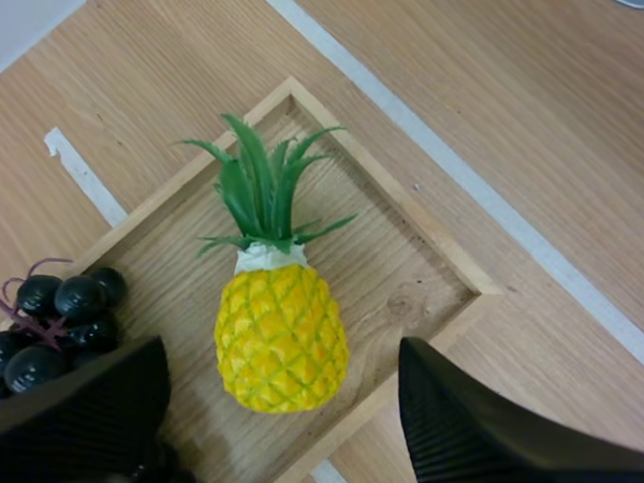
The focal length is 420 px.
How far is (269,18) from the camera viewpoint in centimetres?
25.9

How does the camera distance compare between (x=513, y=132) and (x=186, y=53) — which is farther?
(x=186, y=53)

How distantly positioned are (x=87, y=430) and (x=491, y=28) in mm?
272

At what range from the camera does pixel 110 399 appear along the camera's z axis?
0.089 meters

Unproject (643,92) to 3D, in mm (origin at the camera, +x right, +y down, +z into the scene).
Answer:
(180, -83, 227)

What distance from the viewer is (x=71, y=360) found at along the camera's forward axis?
0.191m

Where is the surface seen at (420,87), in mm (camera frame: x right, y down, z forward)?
(58, -90, 242)

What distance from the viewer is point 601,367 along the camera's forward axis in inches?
8.19

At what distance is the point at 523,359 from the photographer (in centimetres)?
21.3

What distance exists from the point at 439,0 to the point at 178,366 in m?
0.261

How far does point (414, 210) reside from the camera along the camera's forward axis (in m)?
0.207

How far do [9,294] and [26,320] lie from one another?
66mm

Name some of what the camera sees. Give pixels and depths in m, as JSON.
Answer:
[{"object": "shallow wooden tray", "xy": [434, 253], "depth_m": 0.218}]

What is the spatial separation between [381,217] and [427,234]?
2.9 cm

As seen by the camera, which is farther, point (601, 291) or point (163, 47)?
point (163, 47)

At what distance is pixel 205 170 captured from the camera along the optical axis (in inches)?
8.92

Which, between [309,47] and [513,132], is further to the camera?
[309,47]

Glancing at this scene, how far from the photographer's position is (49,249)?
0.252 m
